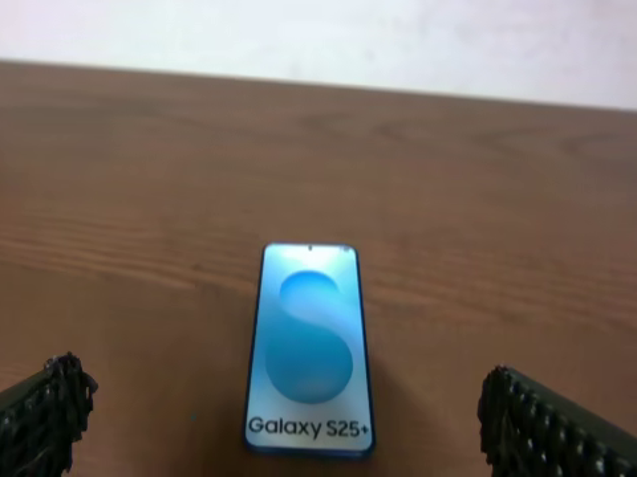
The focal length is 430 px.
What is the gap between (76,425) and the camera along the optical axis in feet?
0.313

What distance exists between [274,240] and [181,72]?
338 millimetres

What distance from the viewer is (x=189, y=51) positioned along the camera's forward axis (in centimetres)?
54.5

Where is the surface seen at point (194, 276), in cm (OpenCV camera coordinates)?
(-9.4, 2.9, 32.1)

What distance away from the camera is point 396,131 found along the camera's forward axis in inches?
19.31

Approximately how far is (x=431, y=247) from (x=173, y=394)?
0.753 feet

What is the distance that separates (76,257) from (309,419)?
21.9cm

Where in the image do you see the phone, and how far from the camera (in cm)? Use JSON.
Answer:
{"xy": [308, 347], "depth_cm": 27.8}

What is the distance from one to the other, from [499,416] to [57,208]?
38.1 cm

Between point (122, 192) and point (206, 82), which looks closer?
point (122, 192)

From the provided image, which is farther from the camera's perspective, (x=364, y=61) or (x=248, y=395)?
(x=364, y=61)

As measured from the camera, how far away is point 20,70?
53.9 cm

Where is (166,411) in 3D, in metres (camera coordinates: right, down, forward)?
(-0.090, 0.103, 0.248)

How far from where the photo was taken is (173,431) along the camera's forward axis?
9.48 inches

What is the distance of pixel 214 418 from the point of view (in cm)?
24.9

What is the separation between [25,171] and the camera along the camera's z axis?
39.3 cm

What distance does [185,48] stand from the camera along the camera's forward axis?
1.779 feet

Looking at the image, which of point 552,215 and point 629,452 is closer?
point 629,452
